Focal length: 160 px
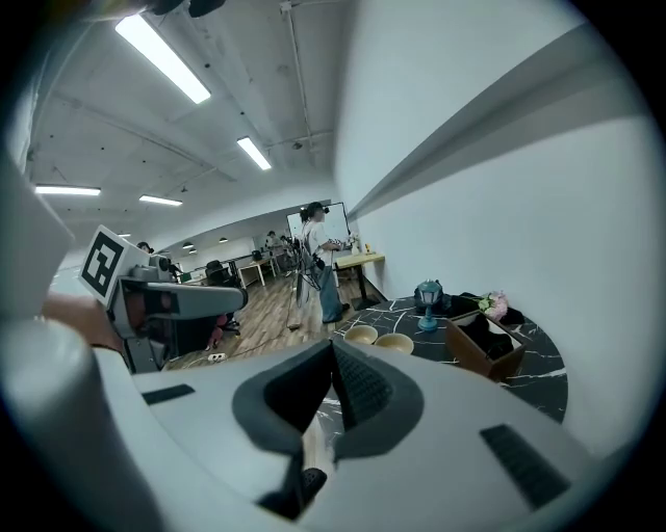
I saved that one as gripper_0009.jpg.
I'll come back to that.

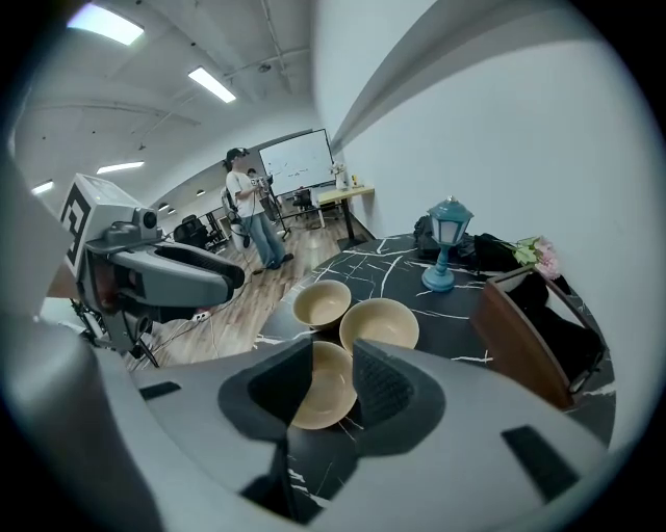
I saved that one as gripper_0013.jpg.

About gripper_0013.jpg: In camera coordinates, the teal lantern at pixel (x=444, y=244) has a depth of 256 millimeters.
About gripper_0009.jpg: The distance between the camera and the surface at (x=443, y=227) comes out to 789 millimeters.
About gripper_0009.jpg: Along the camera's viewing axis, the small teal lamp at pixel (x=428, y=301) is 480 millimeters out.
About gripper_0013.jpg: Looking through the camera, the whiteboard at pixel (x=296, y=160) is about 2318 millimeters away.
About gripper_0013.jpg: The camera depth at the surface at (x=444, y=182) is 591 millimeters.
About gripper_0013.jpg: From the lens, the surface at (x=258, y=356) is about 63 millimeters away.
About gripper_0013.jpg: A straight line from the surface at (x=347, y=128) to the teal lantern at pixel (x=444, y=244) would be 1996 millimeters long.
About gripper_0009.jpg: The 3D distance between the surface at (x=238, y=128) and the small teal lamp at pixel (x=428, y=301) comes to 3189 millimeters.
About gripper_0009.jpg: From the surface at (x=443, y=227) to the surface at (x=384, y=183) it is 692 millimeters.
